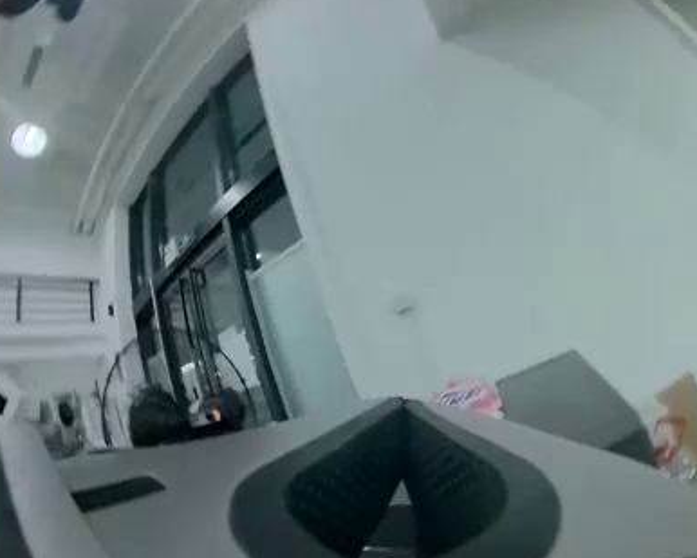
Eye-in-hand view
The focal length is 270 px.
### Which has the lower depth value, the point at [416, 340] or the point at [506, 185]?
point at [506, 185]

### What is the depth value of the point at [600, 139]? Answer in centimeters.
71

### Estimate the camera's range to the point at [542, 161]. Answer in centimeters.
85

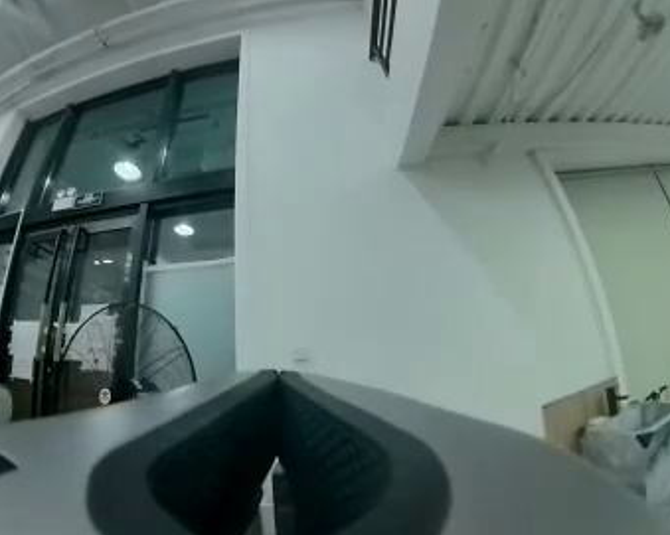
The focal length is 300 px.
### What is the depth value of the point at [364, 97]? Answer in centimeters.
228

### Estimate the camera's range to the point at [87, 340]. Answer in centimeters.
191

